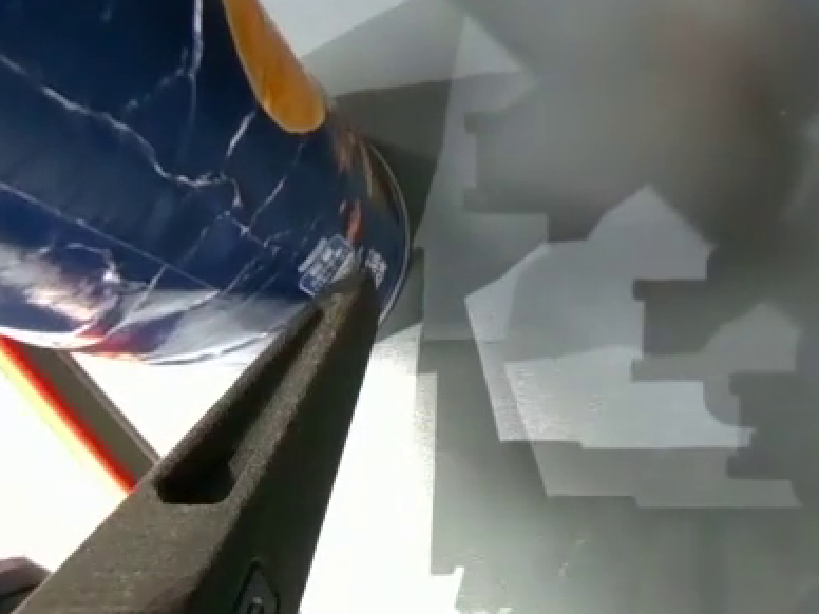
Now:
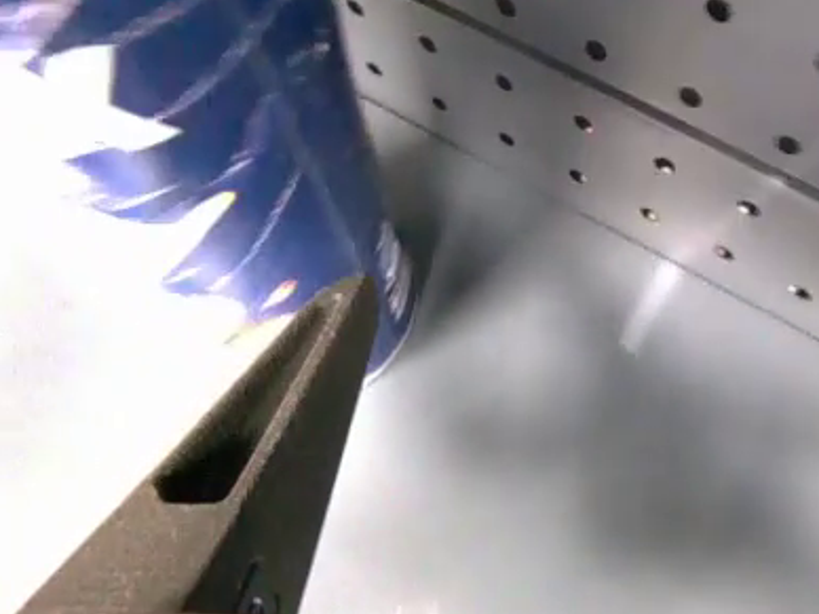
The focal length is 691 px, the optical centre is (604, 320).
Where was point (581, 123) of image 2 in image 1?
out of view
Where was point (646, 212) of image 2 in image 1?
out of view
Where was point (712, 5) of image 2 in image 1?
out of view
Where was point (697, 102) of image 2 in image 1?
out of view
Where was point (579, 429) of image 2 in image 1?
out of view
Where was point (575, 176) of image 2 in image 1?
out of view
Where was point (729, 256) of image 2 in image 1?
out of view
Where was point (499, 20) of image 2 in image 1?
out of view
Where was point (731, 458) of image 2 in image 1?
out of view
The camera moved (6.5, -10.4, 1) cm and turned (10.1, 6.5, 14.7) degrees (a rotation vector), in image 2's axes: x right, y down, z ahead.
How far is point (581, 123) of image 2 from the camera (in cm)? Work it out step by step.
Match in image 1: out of view, so can't triangulate
Depth by eye: about 20.4 cm
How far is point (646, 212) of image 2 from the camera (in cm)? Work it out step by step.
Match in image 1: out of view, so can't triangulate
Depth by eye: about 22.1 cm
